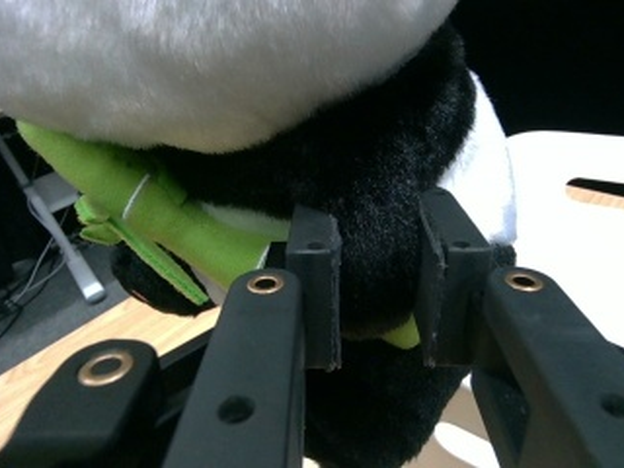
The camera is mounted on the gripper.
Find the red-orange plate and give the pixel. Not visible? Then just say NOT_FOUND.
NOT_FOUND

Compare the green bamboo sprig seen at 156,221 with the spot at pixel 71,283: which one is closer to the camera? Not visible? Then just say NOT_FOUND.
green bamboo sprig seen at 156,221

